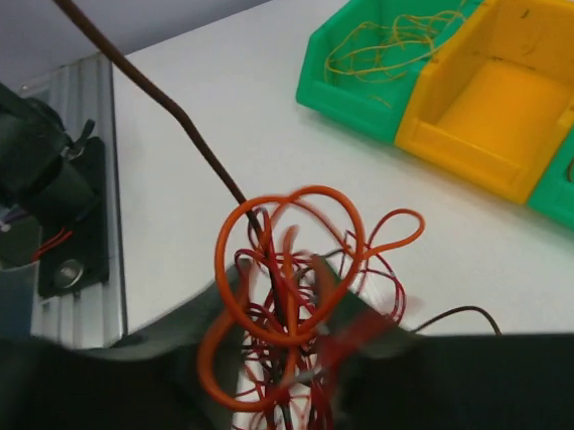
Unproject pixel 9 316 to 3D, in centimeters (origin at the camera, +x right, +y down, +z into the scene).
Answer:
(-27.0, 9.9, 38.9)

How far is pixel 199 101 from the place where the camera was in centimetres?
49.6

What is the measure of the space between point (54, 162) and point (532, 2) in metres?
0.455

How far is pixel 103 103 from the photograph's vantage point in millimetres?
533

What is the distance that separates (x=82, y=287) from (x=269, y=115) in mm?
265

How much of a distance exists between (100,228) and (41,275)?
0.071m

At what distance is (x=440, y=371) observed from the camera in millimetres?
32

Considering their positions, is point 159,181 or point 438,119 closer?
point 438,119

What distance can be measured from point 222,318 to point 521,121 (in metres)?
0.386

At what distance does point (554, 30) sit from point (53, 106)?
606mm

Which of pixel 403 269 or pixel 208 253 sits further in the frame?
pixel 208 253

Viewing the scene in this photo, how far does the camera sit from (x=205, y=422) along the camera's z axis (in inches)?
2.85

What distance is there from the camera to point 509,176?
0.307 meters

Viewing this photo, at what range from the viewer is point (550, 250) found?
30.8cm

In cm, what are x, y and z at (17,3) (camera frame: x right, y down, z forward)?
(-35.1, -27.6, 52.0)

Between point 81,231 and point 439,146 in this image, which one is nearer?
point 439,146

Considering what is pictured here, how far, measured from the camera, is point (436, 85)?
343 millimetres

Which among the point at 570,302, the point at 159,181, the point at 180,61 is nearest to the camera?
the point at 570,302

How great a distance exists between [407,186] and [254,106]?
20.9 cm

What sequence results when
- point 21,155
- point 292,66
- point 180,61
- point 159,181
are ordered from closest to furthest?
point 21,155
point 159,181
point 292,66
point 180,61

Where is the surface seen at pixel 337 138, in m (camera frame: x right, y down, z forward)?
(0.053, -0.080, 0.416)

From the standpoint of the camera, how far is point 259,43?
0.533 meters

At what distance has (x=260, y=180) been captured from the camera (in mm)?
409
